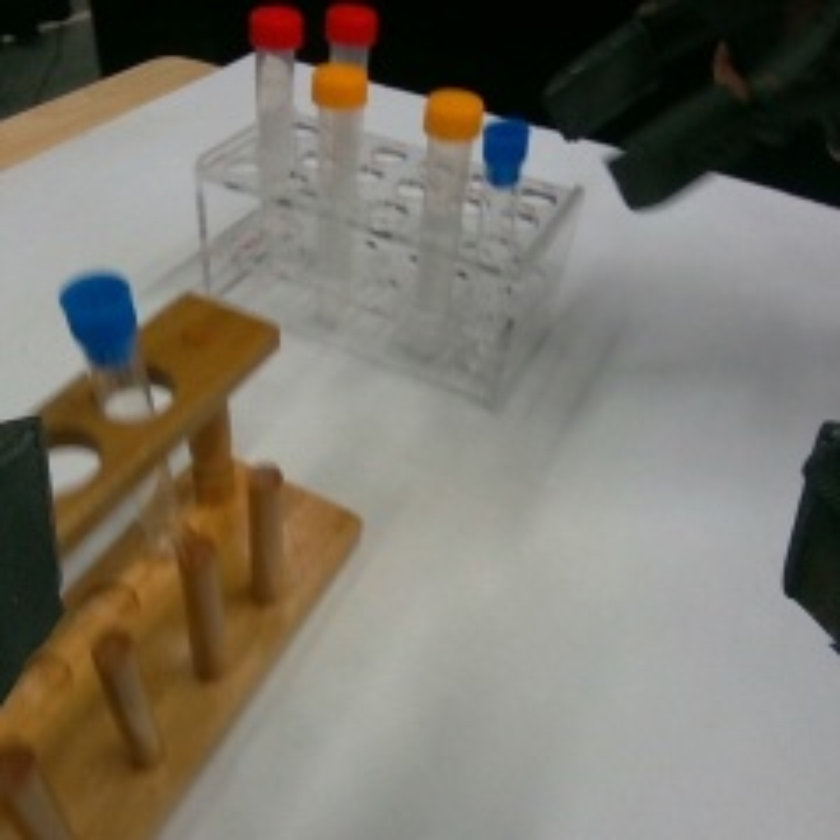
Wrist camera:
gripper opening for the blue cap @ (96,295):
1.5 cm
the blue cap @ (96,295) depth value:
17.5 cm
